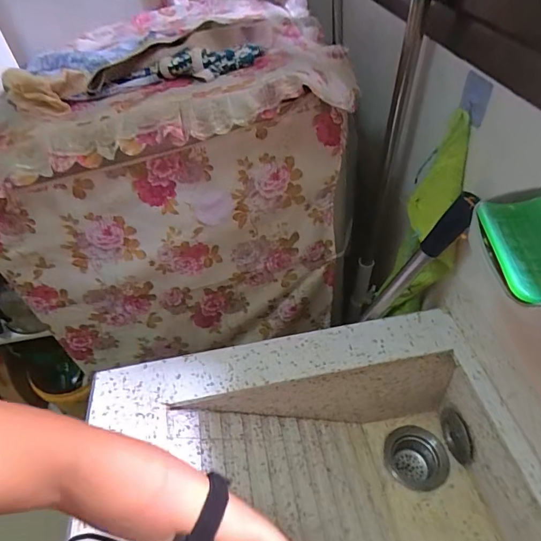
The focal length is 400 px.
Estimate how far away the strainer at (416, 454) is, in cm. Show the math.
Edges: (383, 459), (449, 459)
True span ≈ 11.8 cm
Span in pixels = 449 - 383 = 66 px
Depth = focal length × true span / span in pixels = 400 × 11.8 / 66 = 71.5 cm
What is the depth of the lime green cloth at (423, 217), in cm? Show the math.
Edges: (468, 112), (403, 314)
True span ≈ 34.1 cm
Span in pixels = √((468 - 403)² + (314 - 112)²) = 212 px
Depth = focal length × true span / span in pixels = 400 × 34.1 / 212 = 64.3 cm
